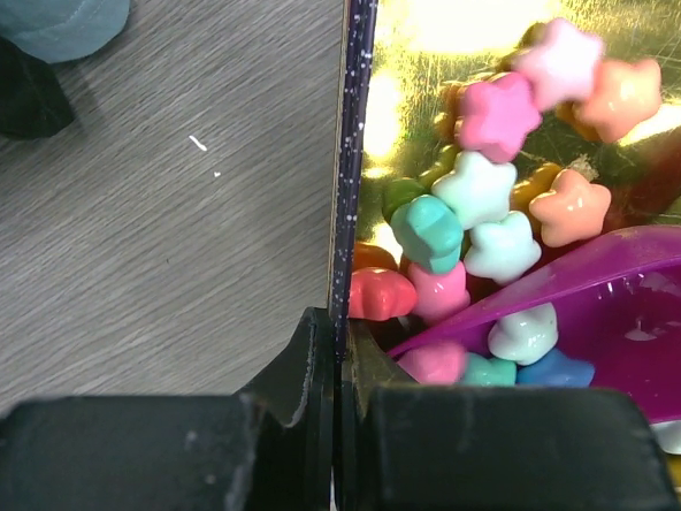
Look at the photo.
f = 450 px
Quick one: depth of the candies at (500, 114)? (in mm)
Around 138 millimeters.

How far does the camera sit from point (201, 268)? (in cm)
22.2 centimeters, roughly.

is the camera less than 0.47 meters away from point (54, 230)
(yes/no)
Yes

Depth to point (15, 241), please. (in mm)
Around 238 millimeters.

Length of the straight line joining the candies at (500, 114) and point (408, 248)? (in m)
0.050 meters

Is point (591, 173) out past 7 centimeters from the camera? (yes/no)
Yes

